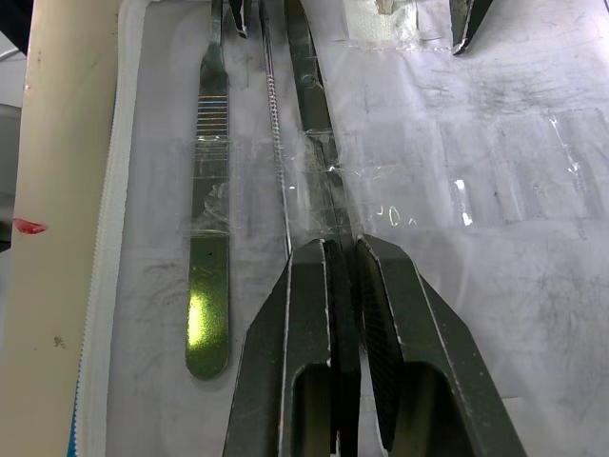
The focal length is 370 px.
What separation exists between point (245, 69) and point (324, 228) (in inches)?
2.36

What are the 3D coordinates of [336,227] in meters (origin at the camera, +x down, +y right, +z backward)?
(0.000, 0.009, -0.105)

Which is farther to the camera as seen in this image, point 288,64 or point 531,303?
point 288,64

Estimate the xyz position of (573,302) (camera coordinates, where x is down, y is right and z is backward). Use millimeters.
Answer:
(21, 74, -102)

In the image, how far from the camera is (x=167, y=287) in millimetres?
103

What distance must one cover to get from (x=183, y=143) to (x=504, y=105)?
0.338ft

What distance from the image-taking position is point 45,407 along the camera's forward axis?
99 millimetres

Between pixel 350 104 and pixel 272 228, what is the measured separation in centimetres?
4.8

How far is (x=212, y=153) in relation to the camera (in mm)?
114

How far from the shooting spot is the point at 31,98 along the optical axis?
0.415 feet

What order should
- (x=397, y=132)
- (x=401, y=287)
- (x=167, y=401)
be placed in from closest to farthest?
(x=401, y=287)
(x=167, y=401)
(x=397, y=132)

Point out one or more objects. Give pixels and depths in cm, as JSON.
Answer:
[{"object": "thin probe", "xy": [277, 144], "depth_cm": 11.5}, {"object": "flat scalpel handle", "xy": [206, 228], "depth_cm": 10.7}]

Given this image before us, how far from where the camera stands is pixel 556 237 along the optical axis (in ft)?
0.350

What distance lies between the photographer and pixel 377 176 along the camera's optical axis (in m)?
0.112

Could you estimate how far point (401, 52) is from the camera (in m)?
0.125

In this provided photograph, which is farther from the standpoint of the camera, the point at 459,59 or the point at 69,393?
the point at 459,59

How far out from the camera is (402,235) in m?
0.106

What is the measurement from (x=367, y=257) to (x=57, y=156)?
10.5cm
